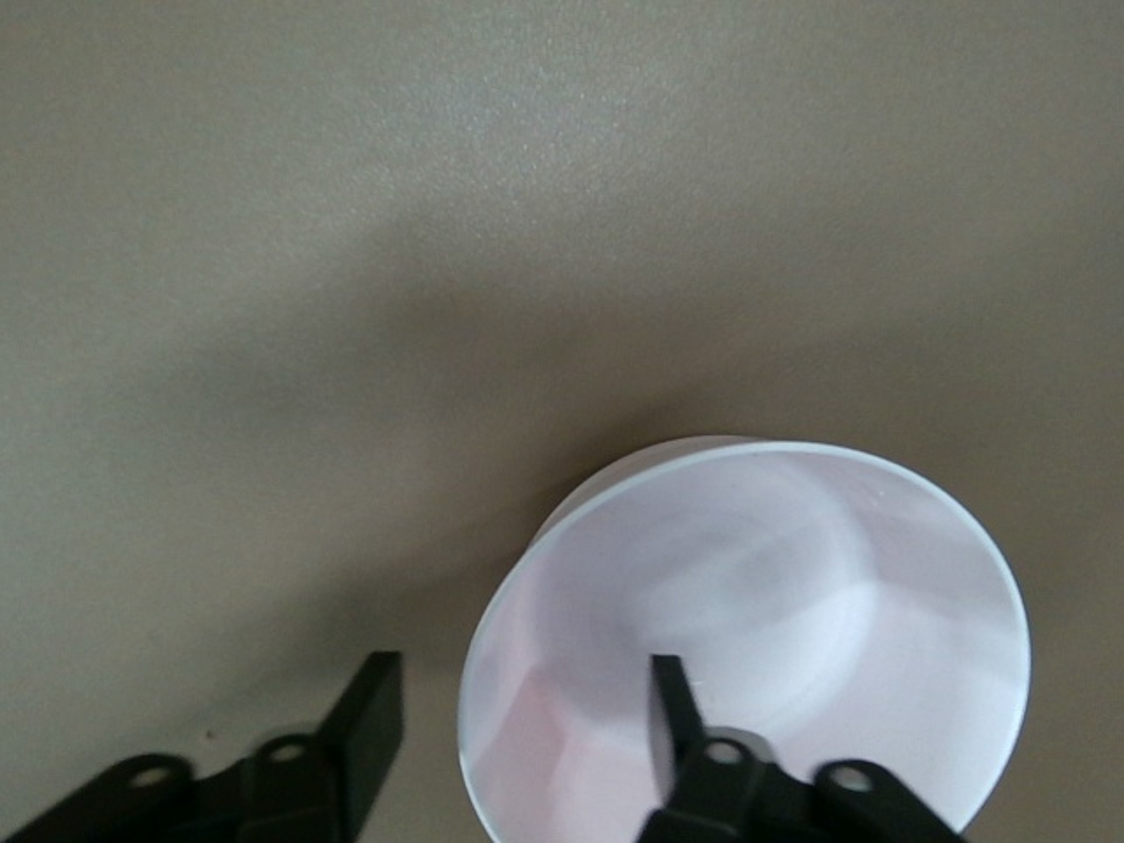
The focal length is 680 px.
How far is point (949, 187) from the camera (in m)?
0.158
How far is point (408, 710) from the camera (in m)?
0.184
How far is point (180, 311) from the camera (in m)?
0.153
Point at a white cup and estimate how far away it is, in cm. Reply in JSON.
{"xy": [840, 613], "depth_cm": 18.4}
